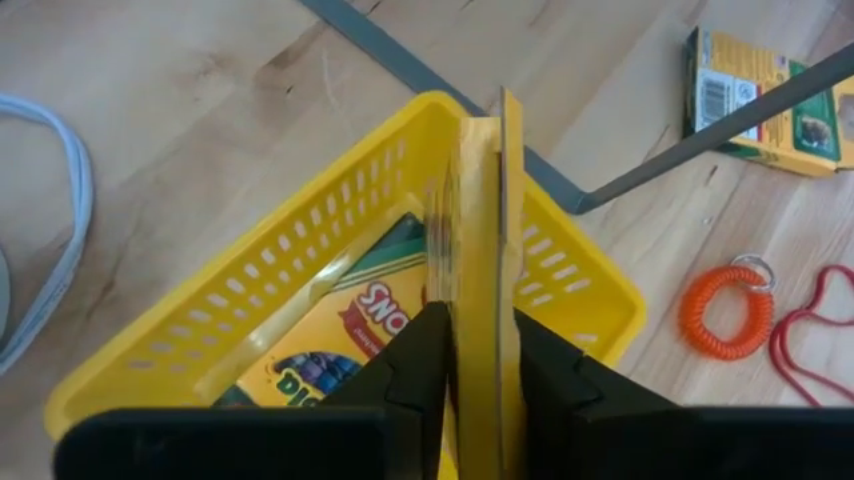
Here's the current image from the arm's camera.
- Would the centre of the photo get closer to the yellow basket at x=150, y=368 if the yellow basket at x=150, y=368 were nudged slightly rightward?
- Yes.
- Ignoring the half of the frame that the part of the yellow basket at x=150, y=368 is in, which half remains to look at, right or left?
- Right.
